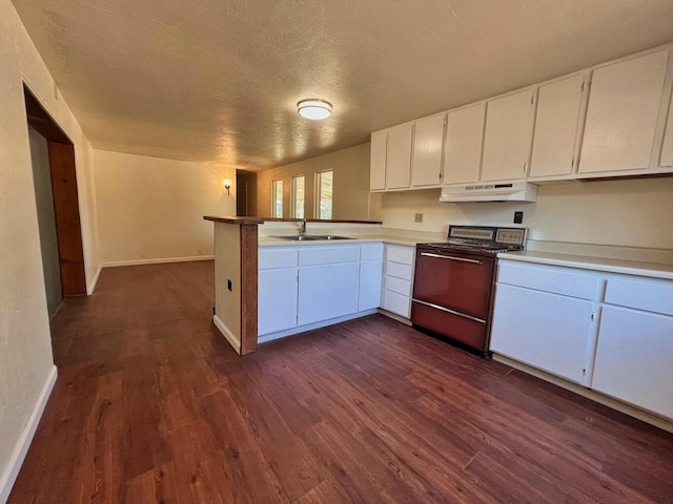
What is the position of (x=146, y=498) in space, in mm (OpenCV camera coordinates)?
(-776, 1008, 1158)

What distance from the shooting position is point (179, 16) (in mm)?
1633

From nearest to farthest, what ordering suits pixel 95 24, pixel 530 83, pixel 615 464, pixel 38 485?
1. pixel 38 485
2. pixel 615 464
3. pixel 95 24
4. pixel 530 83

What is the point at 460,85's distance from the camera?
7.73 ft

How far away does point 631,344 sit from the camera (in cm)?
172

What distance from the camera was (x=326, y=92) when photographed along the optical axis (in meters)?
2.57

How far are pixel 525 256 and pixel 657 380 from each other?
0.97 m

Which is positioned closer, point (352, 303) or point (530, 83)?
point (530, 83)

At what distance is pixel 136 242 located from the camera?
576 cm

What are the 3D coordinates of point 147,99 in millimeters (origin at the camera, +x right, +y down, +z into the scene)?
(-1886, -1529, 2832)

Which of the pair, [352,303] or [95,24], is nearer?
[95,24]

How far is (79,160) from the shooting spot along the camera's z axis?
11.9 feet

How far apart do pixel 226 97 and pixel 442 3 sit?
2.06 metres

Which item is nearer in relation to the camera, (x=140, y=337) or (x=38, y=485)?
(x=38, y=485)

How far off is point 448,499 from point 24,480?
1.81 meters

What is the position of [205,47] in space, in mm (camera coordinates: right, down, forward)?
(-891, -1392, 1930)

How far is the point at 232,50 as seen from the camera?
1.96 metres

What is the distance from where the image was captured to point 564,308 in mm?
1976

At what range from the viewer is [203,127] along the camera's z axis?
12.3 ft

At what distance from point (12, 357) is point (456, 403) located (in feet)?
7.84

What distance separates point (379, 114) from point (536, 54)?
150 centimetres

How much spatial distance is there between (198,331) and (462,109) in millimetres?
3360

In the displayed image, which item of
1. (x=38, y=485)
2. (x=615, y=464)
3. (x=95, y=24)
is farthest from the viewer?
(x=95, y=24)
